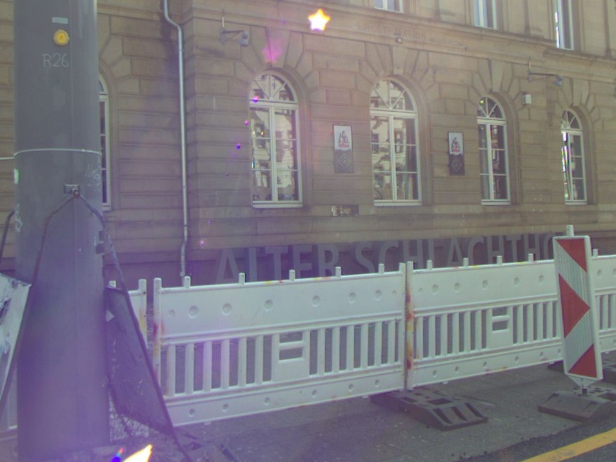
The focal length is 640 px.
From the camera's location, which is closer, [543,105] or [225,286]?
[225,286]

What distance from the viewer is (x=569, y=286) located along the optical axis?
5.34 m

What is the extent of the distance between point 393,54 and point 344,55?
1.42m

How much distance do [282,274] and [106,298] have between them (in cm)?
333

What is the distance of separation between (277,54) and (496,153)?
7.59m

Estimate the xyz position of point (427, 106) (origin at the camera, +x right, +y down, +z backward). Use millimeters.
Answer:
(2781, -2822, -15510)

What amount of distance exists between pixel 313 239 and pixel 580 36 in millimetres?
11830

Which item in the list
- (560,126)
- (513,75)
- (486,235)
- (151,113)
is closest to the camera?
(151,113)

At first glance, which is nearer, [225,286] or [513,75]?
[225,286]

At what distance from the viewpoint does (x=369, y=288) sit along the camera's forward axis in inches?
499

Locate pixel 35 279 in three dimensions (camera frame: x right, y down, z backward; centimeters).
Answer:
(-468, 82, -1053)

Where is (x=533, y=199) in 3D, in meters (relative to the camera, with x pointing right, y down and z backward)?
(5.71, -0.82, -17.52)

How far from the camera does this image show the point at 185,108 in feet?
39.9

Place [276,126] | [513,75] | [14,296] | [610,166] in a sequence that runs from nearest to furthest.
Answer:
[14,296] < [276,126] < [513,75] < [610,166]

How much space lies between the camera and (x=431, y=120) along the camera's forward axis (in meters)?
15.5

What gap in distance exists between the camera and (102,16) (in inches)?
131

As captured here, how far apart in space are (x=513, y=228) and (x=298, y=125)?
258 inches

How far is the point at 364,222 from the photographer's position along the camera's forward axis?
14.3 m

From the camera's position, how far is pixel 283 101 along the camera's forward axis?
13395 millimetres

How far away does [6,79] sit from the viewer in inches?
406

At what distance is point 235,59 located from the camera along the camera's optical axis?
40.5 feet

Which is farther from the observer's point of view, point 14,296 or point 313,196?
point 313,196

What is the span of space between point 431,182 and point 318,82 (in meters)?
3.80
